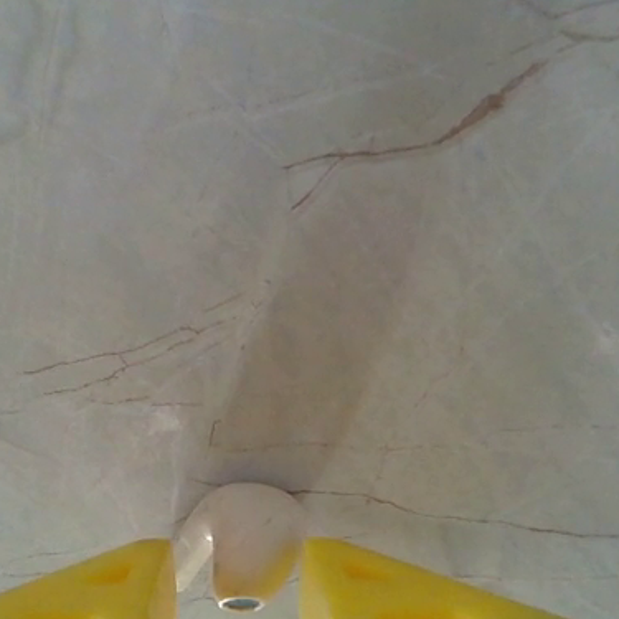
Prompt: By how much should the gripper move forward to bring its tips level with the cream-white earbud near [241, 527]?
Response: 0.7 cm

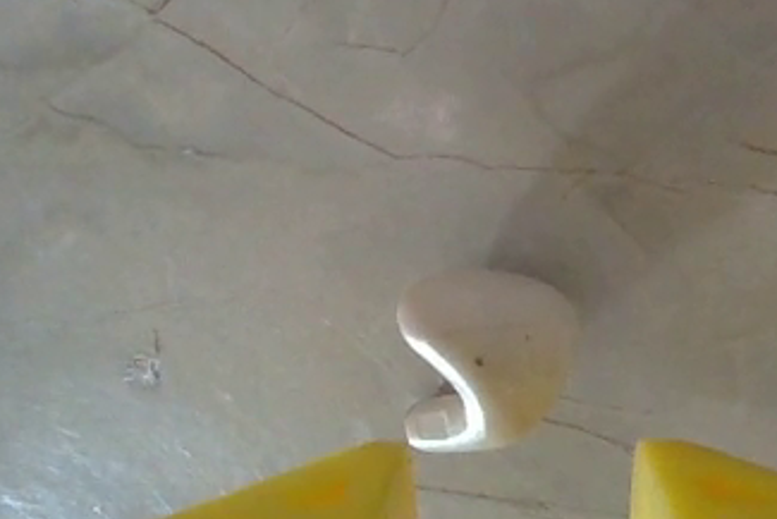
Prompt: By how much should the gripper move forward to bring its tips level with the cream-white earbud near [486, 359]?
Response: 0.7 cm

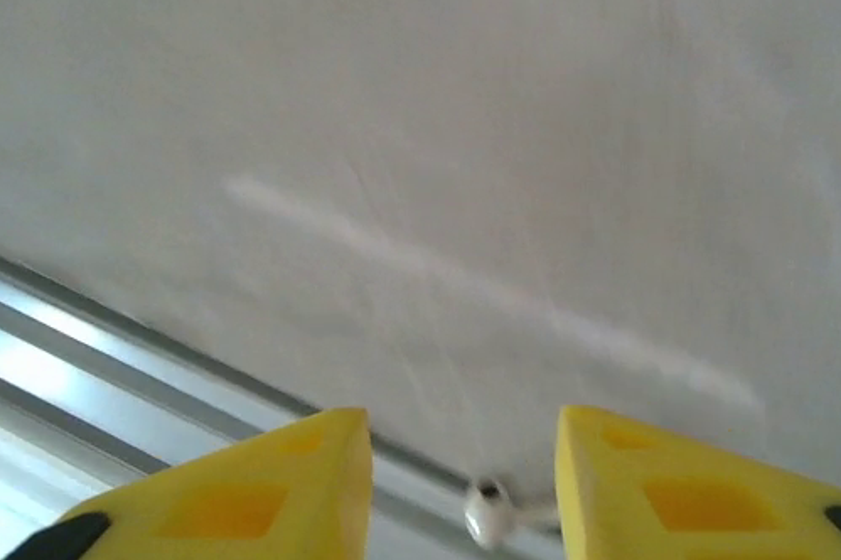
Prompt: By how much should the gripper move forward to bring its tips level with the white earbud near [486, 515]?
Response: 6.8 cm

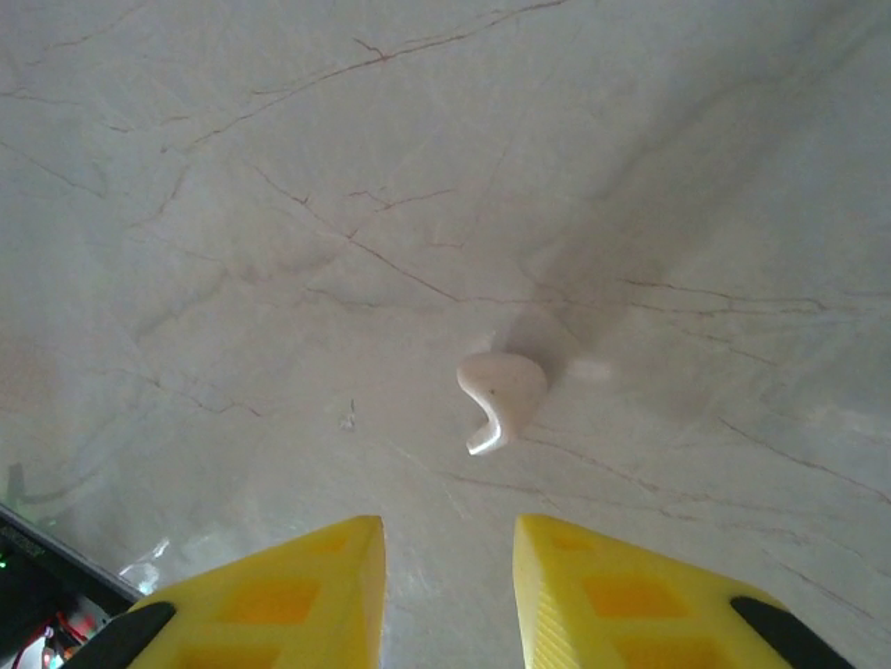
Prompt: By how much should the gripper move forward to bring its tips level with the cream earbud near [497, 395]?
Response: 2.7 cm

